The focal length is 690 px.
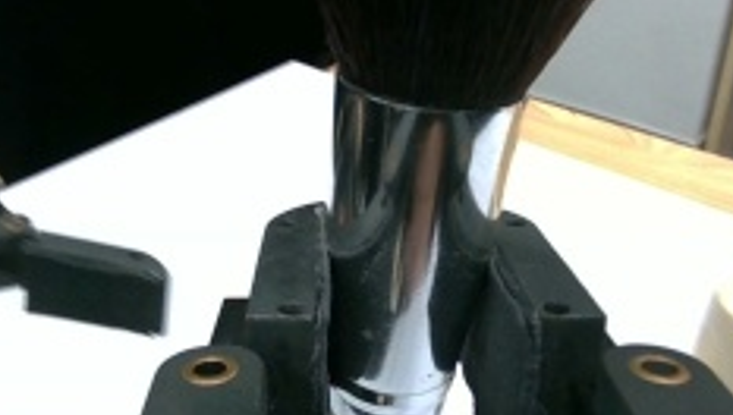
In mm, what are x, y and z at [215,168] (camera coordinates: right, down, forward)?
(-107, -28, 482)

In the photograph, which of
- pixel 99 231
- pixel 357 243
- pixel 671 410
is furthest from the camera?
pixel 99 231

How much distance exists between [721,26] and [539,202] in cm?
115.2

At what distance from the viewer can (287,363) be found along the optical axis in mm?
75

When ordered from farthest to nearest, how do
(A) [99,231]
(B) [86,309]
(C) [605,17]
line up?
(C) [605,17] → (A) [99,231] → (B) [86,309]

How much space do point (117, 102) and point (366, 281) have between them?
47.41 inches

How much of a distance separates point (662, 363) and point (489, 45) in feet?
0.125

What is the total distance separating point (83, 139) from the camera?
1163 millimetres

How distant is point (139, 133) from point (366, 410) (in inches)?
18.92

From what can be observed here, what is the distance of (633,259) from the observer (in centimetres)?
37.1

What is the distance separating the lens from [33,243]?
17.9 centimetres

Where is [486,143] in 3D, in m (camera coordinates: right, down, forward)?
(0.013, -0.007, 0.077)

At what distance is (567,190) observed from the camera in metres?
0.430

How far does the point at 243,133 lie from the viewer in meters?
0.521

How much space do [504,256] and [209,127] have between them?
0.472m

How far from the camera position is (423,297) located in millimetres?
86

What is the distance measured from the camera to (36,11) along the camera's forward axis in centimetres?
101.5

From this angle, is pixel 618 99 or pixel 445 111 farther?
pixel 618 99

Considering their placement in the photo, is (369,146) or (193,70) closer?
(369,146)

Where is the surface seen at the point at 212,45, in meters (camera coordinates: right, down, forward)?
(-0.301, -0.316, 1.327)

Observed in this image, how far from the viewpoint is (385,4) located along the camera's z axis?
0.218ft

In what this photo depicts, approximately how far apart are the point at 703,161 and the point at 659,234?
124mm
